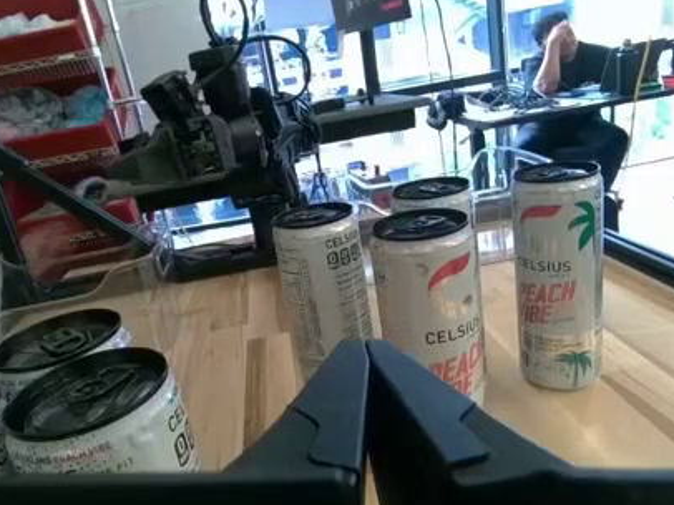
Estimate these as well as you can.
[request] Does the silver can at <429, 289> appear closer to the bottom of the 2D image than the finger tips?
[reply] Nope.
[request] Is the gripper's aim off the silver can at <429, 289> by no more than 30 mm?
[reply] nope
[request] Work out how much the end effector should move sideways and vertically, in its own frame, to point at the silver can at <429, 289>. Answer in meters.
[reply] It's 0.048 m right and 0.055 m down in the gripper's frame.
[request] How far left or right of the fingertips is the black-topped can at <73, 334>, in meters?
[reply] Around 0.117 m left.
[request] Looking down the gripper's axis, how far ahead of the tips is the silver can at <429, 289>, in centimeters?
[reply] Approx. 16.7 cm.
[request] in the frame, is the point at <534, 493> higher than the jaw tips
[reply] Nope.
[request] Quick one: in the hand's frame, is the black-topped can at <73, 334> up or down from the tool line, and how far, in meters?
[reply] The gripper should go 0.053 m down.
